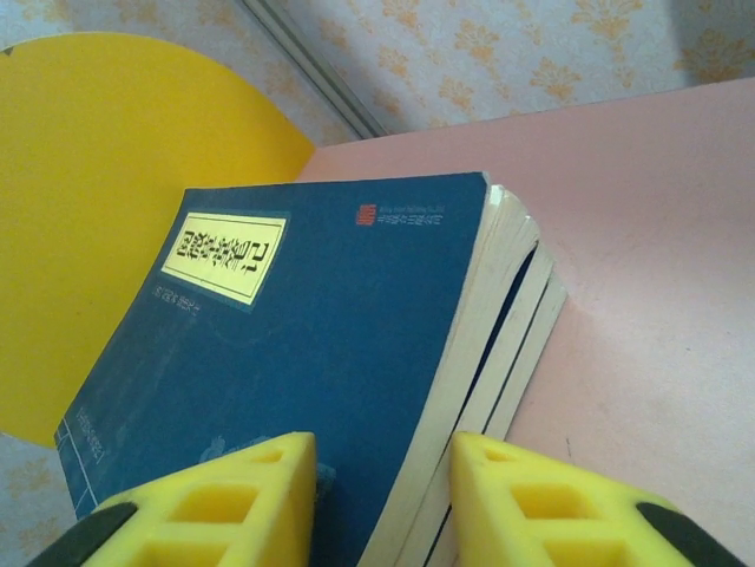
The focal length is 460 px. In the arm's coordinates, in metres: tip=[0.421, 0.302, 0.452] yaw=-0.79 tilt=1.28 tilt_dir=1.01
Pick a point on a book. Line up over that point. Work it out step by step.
Book: at (349, 312)
Spot straight below the gripper: (384, 453)
Offset right in the image ≈ -0.002 m
Offset up in the image ≈ 0.030 m
Image right, in the arm's axes = (cos(yaw), sin(yaw)) = (cos(-0.79), sin(-0.79)) = (0.704, -0.710)
Image up, in the arm's axes = (-sin(yaw), cos(yaw)) = (0.710, 0.704)
Move = offset right · image right + offset up · image up = -0.002 · (0.704, -0.710) + 0.030 · (0.710, 0.704) = (0.020, 0.023) m
Target = tip + move = (0.421, 0.302) + (0.020, 0.023) = (0.441, 0.325) m
Length of the move = √(0.020² + 0.023²) = 0.030 m
Lined up before moving (within 0.02 m)? 0.030 ≥ 0.02, so no
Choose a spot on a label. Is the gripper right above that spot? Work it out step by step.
Label: at (221, 253)
Spot straight below the gripper: (384, 453)
Offset right in the image ≈ -0.064 m
Offset up in the image ≈ 0.086 m
Image right, in the arm's axes = (cos(yaw), sin(yaw)) = (cos(-0.79), sin(-0.79)) = (0.704, -0.710)
Image up, in the arm's axes = (-sin(yaw), cos(yaw)) = (0.710, 0.704)
Move = offset right · image right + offset up · image up = -0.064 · (0.704, -0.710) + 0.086 · (0.710, 0.704) = (0.016, 0.106) m
Target = tip + move = (0.421, 0.302) + (0.016, 0.106) = (0.437, 0.408) m
Length of the move = √(0.016² + 0.106²) = 0.107 m
Lined up (within 0.02 m)? 0.107 ≥ 0.02, so no
